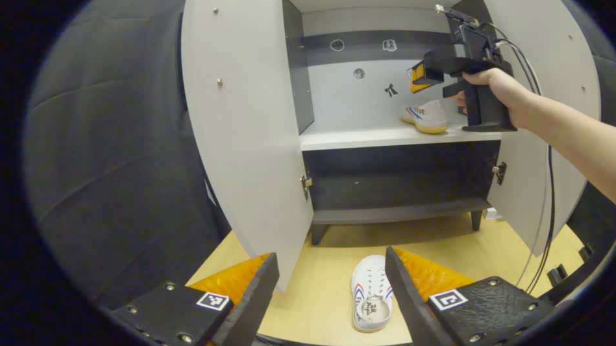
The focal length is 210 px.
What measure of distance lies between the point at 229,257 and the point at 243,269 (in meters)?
0.542

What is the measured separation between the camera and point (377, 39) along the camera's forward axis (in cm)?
46.1

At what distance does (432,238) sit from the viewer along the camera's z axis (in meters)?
0.487

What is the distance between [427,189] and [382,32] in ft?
1.807

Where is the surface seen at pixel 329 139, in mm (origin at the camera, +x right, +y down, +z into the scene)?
(43, -76, 412)

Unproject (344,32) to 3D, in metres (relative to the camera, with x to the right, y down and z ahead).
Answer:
(0.097, -0.466, 0.470)

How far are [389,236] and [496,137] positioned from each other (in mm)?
417

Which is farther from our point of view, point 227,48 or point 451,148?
point 451,148

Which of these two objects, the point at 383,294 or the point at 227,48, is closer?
the point at 227,48

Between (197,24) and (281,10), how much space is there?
0.303 meters

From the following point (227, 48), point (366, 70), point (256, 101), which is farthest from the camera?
point (366, 70)

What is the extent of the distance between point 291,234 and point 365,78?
511mm

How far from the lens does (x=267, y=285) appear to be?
0.121m

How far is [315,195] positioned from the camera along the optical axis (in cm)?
61.3

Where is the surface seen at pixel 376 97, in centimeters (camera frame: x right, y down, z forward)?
(19.9, -25.2, 55.0)

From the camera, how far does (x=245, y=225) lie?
22.9cm

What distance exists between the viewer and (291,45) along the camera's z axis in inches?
16.20

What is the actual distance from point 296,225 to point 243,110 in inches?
10.56

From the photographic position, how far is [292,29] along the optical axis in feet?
1.328

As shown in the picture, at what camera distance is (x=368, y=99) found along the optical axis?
557mm

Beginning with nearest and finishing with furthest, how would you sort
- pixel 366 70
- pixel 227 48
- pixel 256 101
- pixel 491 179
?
pixel 227 48 < pixel 256 101 < pixel 491 179 < pixel 366 70

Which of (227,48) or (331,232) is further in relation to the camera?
(331,232)

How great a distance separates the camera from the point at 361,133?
1.406ft
